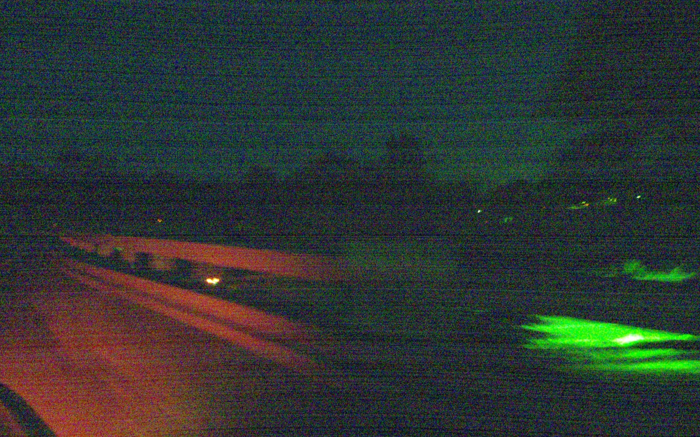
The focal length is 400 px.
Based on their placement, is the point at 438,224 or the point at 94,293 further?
the point at 438,224

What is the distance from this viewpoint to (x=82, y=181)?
75271 millimetres

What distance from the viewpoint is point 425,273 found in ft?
27.2

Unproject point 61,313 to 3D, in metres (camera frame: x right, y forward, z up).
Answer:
(-5.87, 7.95, -1.88)

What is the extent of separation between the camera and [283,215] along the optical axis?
71353mm

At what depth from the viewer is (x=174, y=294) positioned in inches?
1851

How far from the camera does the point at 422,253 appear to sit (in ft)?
27.9

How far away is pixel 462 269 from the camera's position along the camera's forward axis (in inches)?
312

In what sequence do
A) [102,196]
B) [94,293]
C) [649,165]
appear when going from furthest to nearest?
[102,196], [649,165], [94,293]

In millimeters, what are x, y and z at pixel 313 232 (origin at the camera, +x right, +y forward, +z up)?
(-5126, 54897, -1856)

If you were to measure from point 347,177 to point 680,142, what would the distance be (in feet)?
175

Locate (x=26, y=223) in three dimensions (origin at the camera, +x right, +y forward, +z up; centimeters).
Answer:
(-5238, 6283, -76)

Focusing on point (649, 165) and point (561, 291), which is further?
point (649, 165)

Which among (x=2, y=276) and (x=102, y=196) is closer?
(x=2, y=276)

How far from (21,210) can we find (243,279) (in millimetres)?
76516

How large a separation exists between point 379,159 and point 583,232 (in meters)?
57.6

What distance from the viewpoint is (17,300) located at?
1019 cm

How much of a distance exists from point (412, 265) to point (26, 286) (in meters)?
12.6

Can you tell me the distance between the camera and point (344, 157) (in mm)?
63433

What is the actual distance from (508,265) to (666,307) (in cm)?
2223

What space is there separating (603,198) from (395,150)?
54505 millimetres

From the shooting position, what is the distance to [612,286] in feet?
94.9

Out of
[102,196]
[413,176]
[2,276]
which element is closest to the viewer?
[2,276]
